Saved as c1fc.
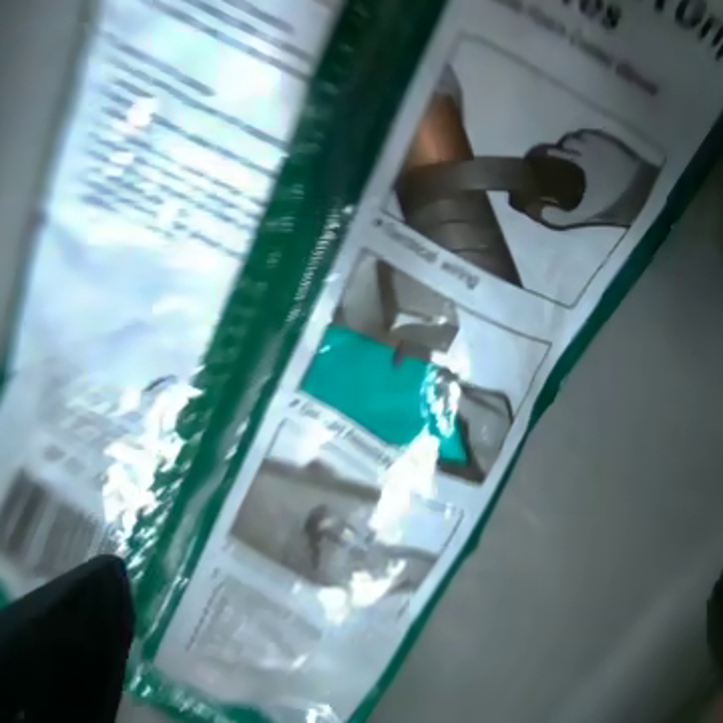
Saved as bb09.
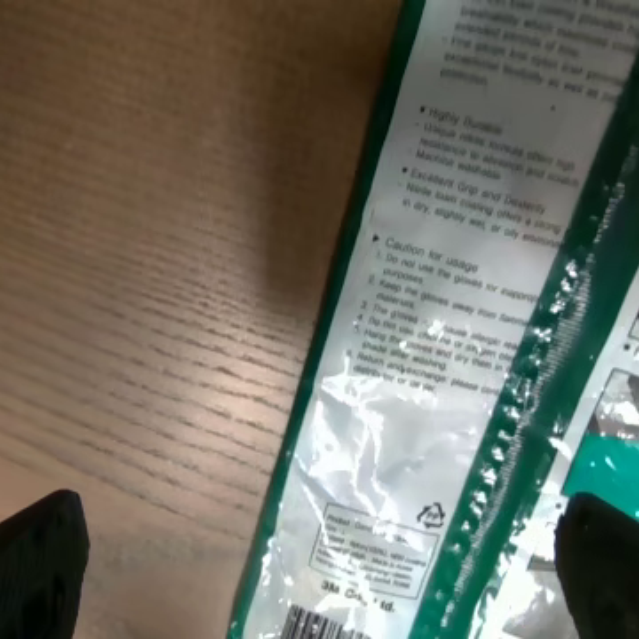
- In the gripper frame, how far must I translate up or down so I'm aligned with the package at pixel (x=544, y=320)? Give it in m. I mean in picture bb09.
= up: 0.006
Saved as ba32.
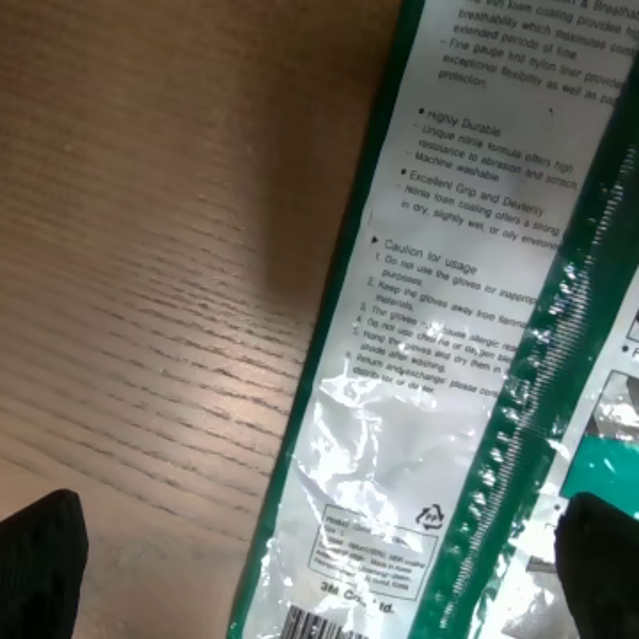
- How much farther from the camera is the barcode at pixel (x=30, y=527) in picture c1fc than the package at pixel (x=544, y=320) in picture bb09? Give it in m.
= 0.039
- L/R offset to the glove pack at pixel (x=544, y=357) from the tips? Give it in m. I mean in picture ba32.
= right: 0.060
